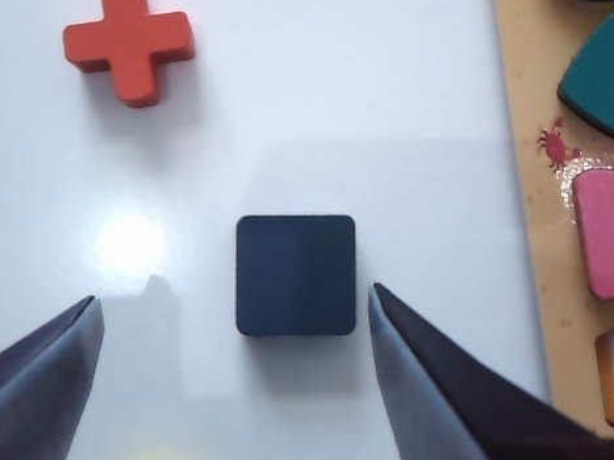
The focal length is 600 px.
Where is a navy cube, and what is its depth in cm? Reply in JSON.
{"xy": [295, 267], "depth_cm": 17.2}
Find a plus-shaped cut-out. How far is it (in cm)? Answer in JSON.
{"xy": [125, 44], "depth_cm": 17.4}
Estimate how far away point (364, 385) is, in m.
0.183
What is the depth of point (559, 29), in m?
0.174
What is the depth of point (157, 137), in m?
0.187
